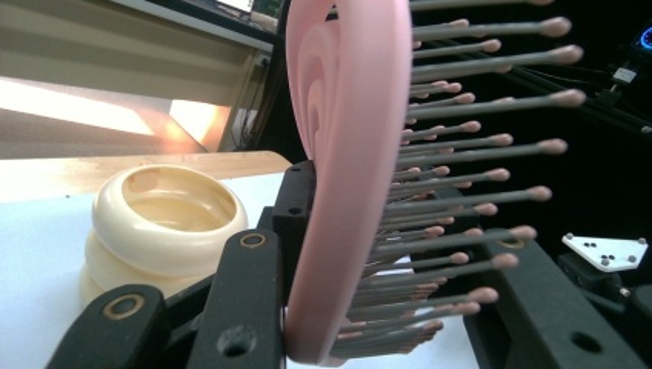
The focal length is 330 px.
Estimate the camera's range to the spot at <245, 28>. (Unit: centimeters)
138.2
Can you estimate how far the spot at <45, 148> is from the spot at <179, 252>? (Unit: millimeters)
1628
